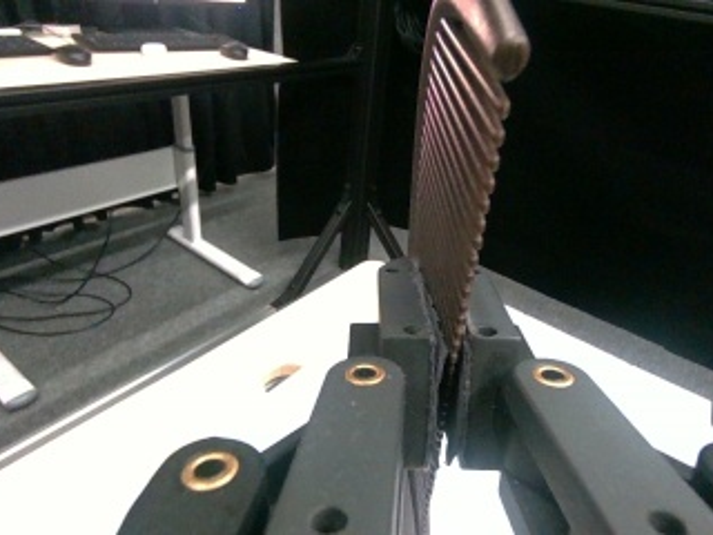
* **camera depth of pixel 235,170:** 2.3 metres.
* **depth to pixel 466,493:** 0.4 metres.
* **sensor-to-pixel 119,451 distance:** 0.4 metres.
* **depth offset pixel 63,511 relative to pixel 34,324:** -1.1 metres.
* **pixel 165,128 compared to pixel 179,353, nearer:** Pixel 179,353.
